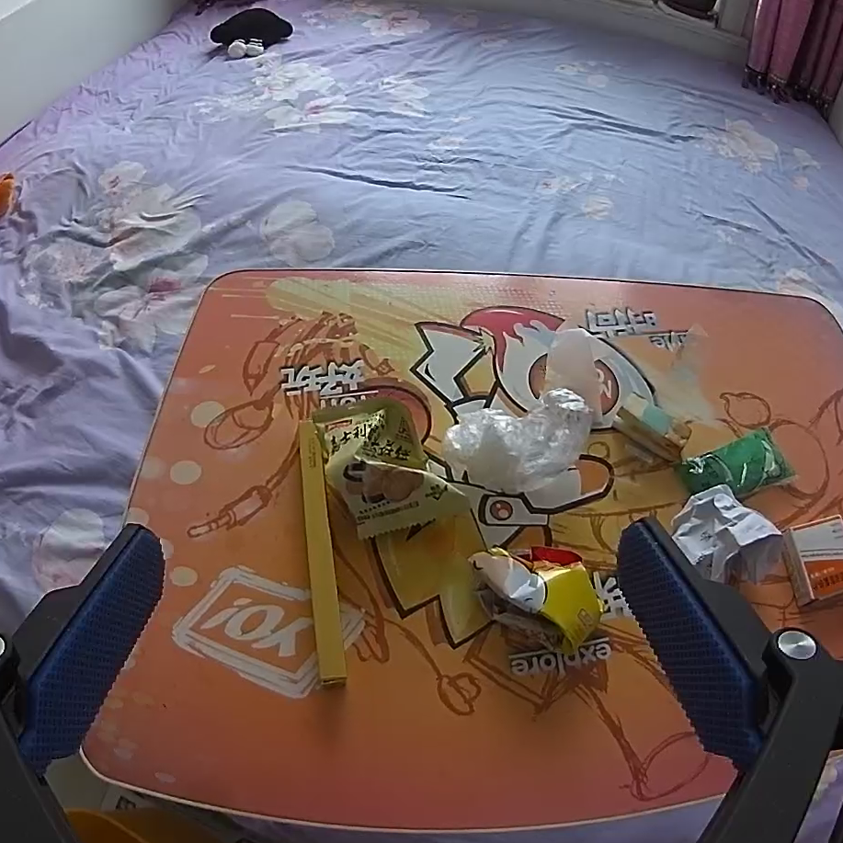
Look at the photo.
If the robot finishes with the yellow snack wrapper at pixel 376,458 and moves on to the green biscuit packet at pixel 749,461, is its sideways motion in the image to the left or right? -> right
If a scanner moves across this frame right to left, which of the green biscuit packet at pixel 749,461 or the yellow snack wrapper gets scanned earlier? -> the green biscuit packet
